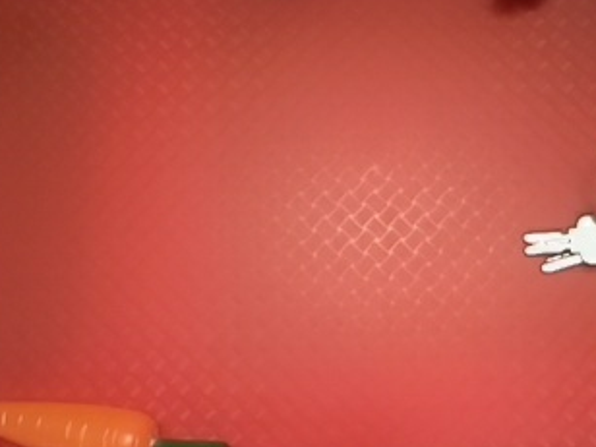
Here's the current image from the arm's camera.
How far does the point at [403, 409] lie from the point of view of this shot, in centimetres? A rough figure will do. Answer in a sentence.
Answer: The point at [403, 409] sits 29 centimeters from the camera.
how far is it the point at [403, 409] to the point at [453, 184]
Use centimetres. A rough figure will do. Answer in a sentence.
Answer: The point at [453, 184] lies at a distance from the point at [403, 409] of about 11 centimeters.
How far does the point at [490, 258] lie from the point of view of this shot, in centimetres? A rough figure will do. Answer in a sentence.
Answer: From the lens, the point at [490, 258] is about 30 centimeters away.
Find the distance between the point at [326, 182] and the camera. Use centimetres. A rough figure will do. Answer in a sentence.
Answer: From the viewpoint of this photo, the point at [326, 182] is 32 centimeters away.
